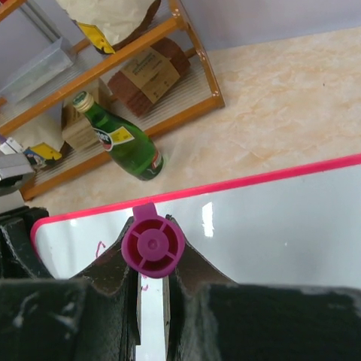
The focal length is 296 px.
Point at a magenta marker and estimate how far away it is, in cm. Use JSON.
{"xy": [153, 246], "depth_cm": 7.8}
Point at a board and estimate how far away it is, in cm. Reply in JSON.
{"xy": [291, 226], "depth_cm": 17.6}
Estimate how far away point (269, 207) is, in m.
0.18
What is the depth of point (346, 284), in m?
0.17
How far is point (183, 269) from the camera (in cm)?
8.0
